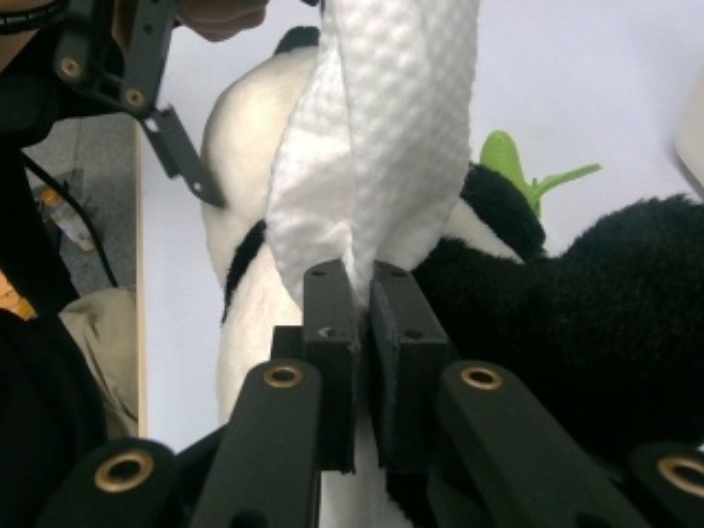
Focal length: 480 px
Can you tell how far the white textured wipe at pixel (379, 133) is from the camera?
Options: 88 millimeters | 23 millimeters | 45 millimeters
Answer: 88 millimeters
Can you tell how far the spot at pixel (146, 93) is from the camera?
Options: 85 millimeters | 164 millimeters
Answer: 164 millimeters
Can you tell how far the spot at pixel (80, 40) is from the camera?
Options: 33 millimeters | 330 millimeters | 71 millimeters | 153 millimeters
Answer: 153 millimeters
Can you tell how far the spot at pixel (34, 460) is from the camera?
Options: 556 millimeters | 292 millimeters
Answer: 292 millimeters
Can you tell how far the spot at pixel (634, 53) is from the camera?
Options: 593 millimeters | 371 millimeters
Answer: 371 millimeters
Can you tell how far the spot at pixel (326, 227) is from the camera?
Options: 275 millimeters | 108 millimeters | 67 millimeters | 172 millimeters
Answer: 108 millimeters
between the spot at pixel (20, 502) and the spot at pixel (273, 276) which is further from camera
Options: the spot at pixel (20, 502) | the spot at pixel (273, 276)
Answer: the spot at pixel (20, 502)
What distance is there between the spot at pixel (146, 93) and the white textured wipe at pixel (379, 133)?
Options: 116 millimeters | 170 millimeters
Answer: 116 millimeters
